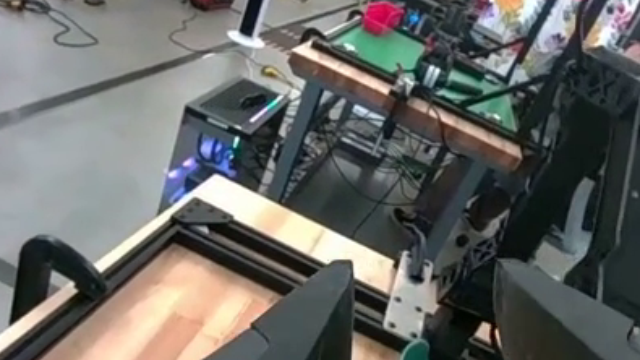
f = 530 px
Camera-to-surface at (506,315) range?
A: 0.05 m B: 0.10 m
B
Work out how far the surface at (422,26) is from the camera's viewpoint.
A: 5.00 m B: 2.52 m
B
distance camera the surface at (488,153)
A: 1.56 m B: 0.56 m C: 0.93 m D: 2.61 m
A
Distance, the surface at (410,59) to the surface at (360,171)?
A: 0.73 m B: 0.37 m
A
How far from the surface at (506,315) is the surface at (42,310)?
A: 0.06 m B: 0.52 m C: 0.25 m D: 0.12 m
B
